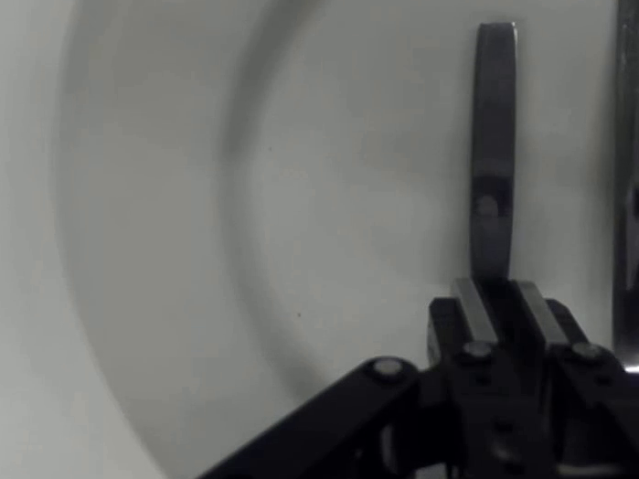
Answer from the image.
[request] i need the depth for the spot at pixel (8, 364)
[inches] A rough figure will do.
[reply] Around 8 inches.
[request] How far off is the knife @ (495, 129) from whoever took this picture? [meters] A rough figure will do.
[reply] Around 0.17 meters.
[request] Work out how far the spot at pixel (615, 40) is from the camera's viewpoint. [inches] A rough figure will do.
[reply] 7 inches, roughly.
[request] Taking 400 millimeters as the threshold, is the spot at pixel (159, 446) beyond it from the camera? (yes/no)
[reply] No.
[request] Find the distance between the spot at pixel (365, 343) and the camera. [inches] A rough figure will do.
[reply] The spot at pixel (365, 343) sits about 7 inches away.
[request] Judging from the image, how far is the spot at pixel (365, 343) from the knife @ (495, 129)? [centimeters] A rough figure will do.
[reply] About 7 centimeters, straight-line.
